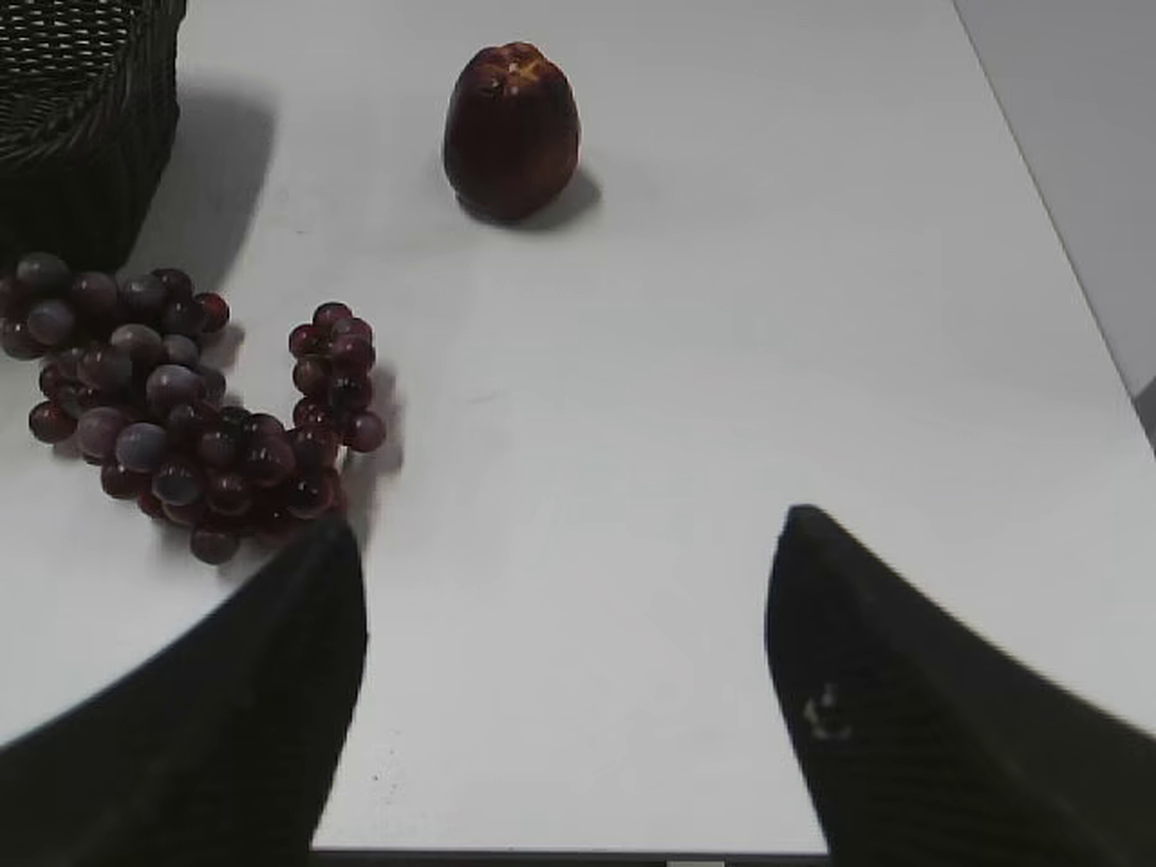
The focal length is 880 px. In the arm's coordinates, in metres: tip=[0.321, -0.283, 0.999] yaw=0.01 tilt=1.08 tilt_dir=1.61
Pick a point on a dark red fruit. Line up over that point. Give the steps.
Dark red fruit: pixel (515, 130)
Going straight down, the gripper lands at: (601, 860)
Error right in the picture: about -0.026 m
Error up in the picture: about 0.288 m
Picture right, in the arm's axes = (cos(yaw), sin(yaw)) = (cos(0.01), sin(0.01)) = (1.000, 0.010)
Picture up, in the arm's axes = (-sin(yaw), cos(yaw)) = (-0.010, 1.000)
Move = error right * picture right + error up * picture up = -0.026 * (1.000, 0.010) + 0.288 * (-0.010, 1.000) = (-0.029, 0.288) m
Goal = tip + move = (0.321, -0.283) + (-0.029, 0.288) = (0.292, 0.005) m
Distance to move = sqrt((-0.029)^2 + 0.288^2) = 0.289 m
Lined up before moving (within 0.02 m)? 0.289 >= 0.02, so no
